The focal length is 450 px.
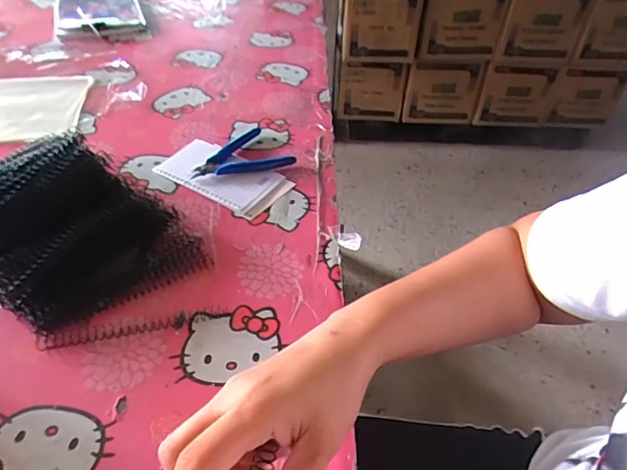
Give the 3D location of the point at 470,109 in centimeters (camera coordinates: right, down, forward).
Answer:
(69.4, -55.5, 200.1)

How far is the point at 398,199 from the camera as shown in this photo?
1.839 meters

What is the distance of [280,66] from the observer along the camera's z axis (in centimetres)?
74.4

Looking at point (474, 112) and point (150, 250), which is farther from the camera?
point (474, 112)

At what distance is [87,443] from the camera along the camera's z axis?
1.032ft

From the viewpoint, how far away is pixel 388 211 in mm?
1801

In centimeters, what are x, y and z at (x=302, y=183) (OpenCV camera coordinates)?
(-1.3, -6.0, 53.1)

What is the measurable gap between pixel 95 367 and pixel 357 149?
6.252ft

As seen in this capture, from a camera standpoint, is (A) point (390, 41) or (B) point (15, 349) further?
(A) point (390, 41)

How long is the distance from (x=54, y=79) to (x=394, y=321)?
2.161ft

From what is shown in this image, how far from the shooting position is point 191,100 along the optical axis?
651 mm

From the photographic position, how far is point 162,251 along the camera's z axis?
42.9cm

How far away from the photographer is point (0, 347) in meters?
0.363

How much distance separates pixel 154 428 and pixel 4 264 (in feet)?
0.624

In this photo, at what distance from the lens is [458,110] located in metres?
2.009

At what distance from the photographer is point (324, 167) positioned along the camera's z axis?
559 mm

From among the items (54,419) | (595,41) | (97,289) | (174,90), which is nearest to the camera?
(54,419)

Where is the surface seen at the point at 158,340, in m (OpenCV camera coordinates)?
(-0.129, 0.088, 0.374)

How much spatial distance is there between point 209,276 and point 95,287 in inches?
3.87

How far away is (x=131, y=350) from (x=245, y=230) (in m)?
0.163

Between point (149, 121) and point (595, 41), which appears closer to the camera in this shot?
point (149, 121)

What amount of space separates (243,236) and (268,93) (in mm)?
301

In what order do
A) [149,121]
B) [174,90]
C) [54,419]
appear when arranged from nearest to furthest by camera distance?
[54,419] < [149,121] < [174,90]
